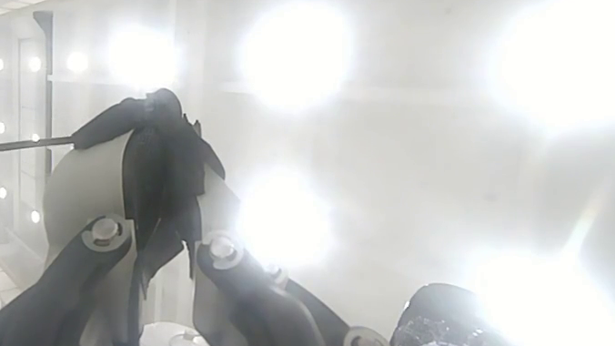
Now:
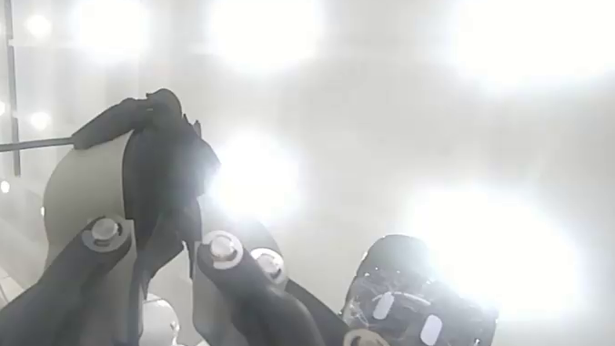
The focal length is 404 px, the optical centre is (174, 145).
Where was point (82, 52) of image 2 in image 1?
[117, 88]
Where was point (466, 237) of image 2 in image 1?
[514, 290]
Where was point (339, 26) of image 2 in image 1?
[373, 68]
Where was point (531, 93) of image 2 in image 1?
[581, 139]
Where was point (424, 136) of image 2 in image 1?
[465, 180]
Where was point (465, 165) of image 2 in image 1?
[510, 213]
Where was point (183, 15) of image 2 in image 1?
[216, 55]
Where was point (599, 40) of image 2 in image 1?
out of view
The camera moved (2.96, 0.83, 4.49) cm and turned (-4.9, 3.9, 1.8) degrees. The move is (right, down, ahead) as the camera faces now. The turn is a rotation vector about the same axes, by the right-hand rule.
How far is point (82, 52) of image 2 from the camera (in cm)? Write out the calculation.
Same point in image 1: (117, 88)
Lens distortion: small
Corrected for the turn = (117, 88) rotated by (4.9, -3.9, -1.8) degrees = (85, 54)
Shift in x = 85 - 82 = 3 px, too small to triangulate
Estimated depth ≈ 555.8 cm
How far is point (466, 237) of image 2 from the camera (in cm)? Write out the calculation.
Same point in image 1: (514, 290)
Lens distortion: small
Corrected for the turn = (514, 290) rotated by (4.9, -3.9, -1.8) degrees = (466, 236)
Shift in y = 236 - 237 = -1 px, too small to triangulate
Estimated depth ≈ 375.5 cm
